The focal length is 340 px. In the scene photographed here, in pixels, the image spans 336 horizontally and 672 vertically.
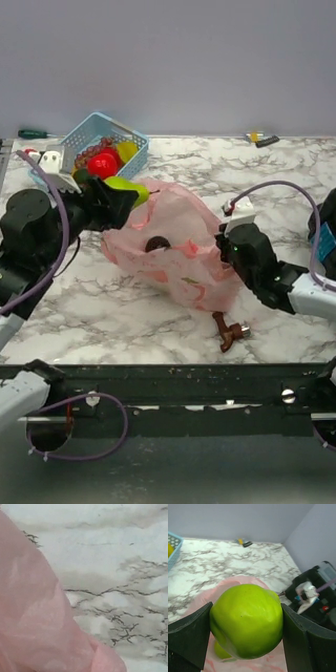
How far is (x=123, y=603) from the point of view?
0.282m

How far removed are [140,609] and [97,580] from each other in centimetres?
4.3

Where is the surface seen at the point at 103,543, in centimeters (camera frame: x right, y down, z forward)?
(1.6, -3.8, 30.3)

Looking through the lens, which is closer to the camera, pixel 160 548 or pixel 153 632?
pixel 153 632

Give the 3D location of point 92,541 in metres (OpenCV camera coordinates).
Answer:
(0.007, -0.039, 0.304)

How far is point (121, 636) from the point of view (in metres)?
0.271

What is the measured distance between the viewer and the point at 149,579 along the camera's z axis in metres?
0.291

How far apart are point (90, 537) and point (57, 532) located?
2.9 cm

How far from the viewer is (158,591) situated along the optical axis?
0.943 ft

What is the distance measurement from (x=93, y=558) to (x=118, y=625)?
63 millimetres

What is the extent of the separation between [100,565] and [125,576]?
0.073ft

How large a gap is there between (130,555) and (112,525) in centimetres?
3.3

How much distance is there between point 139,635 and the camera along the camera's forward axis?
0.892 feet

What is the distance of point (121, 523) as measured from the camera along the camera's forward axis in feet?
1.023

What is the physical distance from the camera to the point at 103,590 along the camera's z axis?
0.286 metres

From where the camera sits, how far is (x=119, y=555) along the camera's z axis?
299 mm

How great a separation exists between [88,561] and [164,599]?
0.072 metres

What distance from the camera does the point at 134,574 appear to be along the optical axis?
0.961 ft

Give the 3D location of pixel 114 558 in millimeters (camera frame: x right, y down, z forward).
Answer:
(26, -24, 298)
